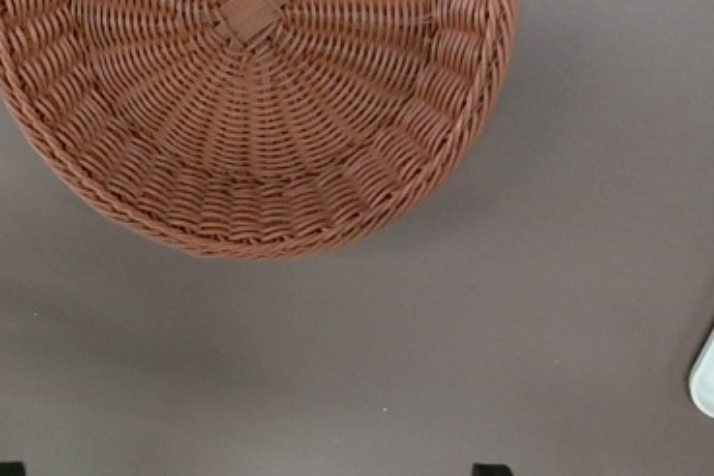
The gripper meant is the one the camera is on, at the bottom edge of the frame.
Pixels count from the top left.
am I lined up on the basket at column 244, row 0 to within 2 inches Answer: No
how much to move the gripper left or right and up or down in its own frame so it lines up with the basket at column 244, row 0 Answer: It's 25 millimeters left and 142 millimeters up.
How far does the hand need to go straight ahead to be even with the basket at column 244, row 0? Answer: 307 millimeters ahead.
